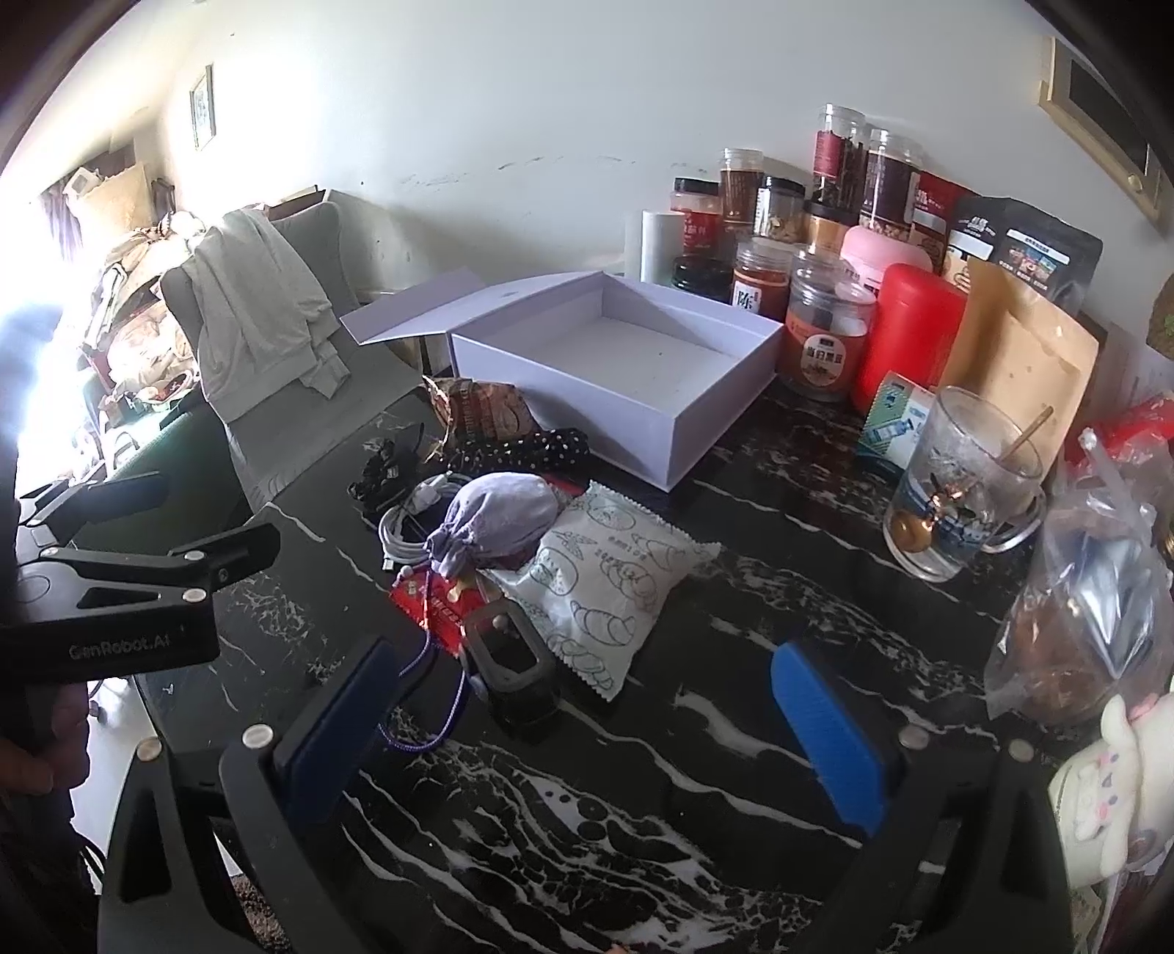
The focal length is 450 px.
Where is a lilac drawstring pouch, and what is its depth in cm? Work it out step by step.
Position in the image: (500, 518)
Edge pixels: (425, 544), (554, 493)
Size in the image = √((554 − 425)² + (544 − 493)²) = 139 px
Physical size ≈ 7.4 cm
Depth = focal length × physical size / size in the image = 450 × 7.4 / 139 = 24.0 cm
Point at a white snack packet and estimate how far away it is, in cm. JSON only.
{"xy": [610, 580], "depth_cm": 20.5}
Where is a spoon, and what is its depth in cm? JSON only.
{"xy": [911, 530], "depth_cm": 23.7}
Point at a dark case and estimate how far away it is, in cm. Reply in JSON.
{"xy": [514, 661], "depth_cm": 18.1}
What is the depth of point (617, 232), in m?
0.608
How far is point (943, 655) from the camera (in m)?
0.202
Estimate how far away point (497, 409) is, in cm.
30.7
